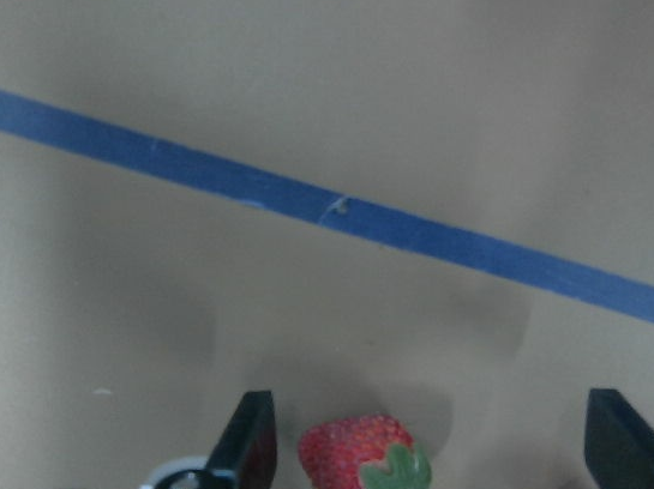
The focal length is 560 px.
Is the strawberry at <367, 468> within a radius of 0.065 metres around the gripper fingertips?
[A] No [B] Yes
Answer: [B] Yes
